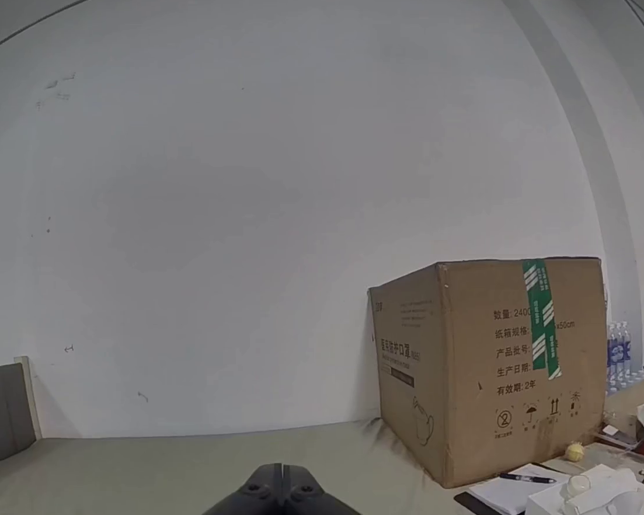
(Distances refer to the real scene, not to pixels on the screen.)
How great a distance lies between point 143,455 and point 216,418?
324 millimetres

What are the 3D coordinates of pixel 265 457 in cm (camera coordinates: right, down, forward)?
(-15.6, 58.3, 84.1)

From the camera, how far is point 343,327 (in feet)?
4.029

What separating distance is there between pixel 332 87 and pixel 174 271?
106.1cm

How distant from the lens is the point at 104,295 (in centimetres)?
114.4

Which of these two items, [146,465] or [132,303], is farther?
[132,303]

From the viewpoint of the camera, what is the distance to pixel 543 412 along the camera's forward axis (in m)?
0.627

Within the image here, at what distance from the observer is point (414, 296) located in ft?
2.672

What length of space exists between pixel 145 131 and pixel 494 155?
5.228 ft

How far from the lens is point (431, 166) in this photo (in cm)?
139.8

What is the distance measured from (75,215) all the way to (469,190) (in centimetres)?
172.8

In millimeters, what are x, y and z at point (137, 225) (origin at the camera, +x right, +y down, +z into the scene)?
(-737, -158, 1216)

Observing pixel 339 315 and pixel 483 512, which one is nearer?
pixel 483 512

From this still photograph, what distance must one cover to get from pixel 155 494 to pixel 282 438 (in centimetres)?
49.0

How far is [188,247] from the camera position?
122.0 cm

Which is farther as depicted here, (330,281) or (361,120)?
(361,120)

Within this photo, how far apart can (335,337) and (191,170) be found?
88.5cm

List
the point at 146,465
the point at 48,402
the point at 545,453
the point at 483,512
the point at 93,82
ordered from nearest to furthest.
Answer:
1. the point at 483,512
2. the point at 545,453
3. the point at 146,465
4. the point at 48,402
5. the point at 93,82

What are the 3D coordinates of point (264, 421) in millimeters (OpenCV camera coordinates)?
(-208, 609, 1123)

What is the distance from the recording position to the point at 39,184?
47.45 inches

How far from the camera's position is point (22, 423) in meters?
0.862

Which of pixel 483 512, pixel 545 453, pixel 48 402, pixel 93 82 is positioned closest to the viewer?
pixel 483 512

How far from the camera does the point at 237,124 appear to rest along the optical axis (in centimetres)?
134.5
